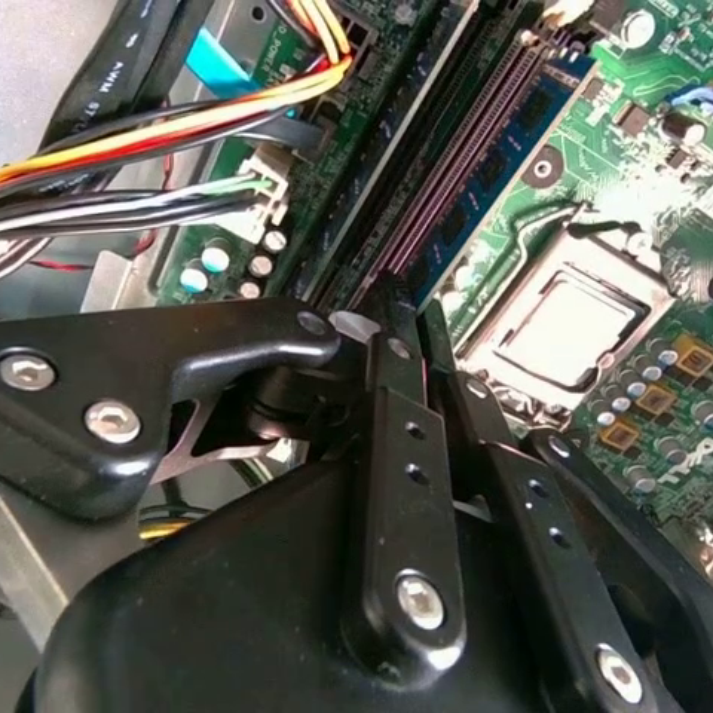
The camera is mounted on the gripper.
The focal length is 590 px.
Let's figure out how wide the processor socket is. 5.6 cm.
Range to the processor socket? 18.1 cm.
